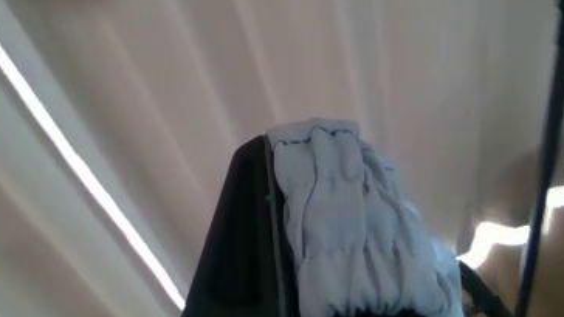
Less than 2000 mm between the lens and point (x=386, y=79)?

Yes

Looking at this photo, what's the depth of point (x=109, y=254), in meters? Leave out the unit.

0.746

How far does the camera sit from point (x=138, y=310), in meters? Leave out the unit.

0.879

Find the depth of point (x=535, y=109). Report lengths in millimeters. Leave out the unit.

1018

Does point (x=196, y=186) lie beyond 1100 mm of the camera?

No

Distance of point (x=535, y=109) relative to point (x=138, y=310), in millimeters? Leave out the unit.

840

